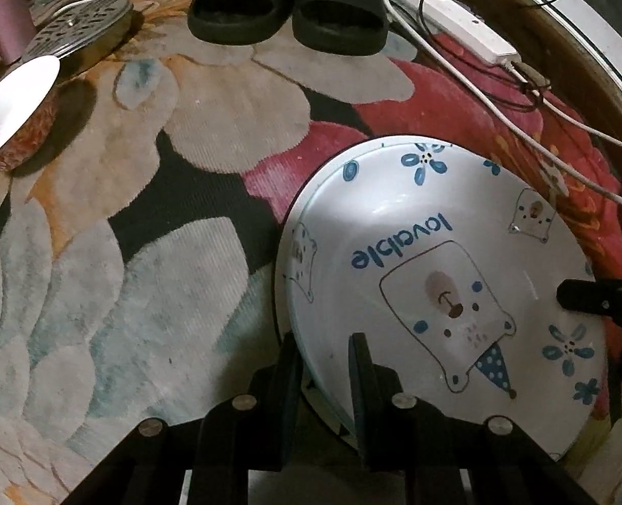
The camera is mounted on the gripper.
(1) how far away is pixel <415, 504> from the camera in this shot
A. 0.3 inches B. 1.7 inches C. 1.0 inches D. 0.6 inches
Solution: B. 1.7 inches
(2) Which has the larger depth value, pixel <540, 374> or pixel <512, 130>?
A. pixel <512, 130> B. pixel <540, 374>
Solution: A. pixel <512, 130>
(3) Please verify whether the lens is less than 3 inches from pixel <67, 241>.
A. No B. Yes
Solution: A. No
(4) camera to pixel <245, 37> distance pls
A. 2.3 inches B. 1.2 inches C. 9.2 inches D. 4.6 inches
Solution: C. 9.2 inches
